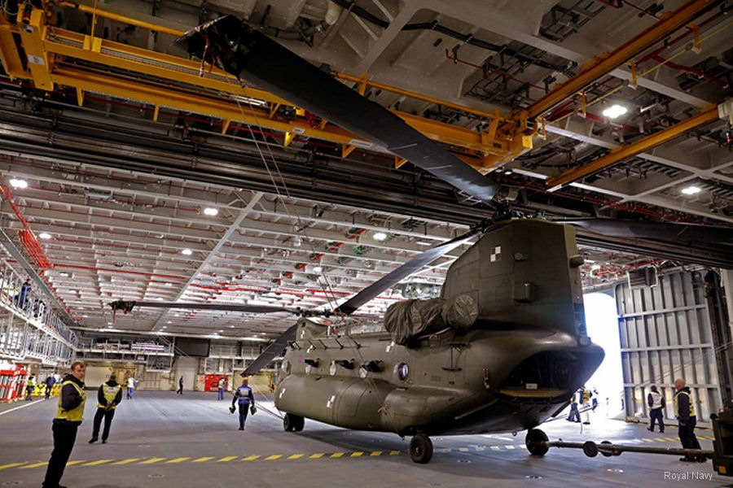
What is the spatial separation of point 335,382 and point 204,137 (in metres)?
5.40

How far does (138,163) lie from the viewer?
805cm

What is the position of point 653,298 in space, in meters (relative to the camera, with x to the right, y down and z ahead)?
(10.41, 1.99, 17.56)

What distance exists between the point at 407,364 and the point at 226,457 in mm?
3302

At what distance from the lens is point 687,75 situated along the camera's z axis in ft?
23.2

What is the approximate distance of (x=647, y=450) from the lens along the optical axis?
20.3 feet

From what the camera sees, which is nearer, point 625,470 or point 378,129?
point 378,129

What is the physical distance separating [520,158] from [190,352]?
4178 cm

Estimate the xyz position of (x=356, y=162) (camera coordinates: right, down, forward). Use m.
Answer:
(-0.20, -1.59, 9.41)

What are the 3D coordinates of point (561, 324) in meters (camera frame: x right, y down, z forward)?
(2.80, 1.15, 6.96)

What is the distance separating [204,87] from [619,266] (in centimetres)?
1629

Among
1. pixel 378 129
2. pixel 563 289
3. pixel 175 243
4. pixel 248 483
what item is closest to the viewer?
pixel 378 129

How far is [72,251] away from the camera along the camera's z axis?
54.1 ft

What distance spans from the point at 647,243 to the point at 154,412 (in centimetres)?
1665

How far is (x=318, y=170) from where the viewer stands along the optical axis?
902cm

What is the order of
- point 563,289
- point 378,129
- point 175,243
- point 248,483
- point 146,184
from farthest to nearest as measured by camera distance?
point 175,243 → point 146,184 → point 563,289 → point 248,483 → point 378,129

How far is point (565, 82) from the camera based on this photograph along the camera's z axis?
6.82 meters

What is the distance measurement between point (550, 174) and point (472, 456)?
18.8 feet

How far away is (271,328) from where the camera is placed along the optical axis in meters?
35.7

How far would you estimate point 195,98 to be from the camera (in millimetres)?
6945

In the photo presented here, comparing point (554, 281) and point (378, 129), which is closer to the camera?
point (378, 129)

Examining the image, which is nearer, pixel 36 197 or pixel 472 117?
pixel 472 117

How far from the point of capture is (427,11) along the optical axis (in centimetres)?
608
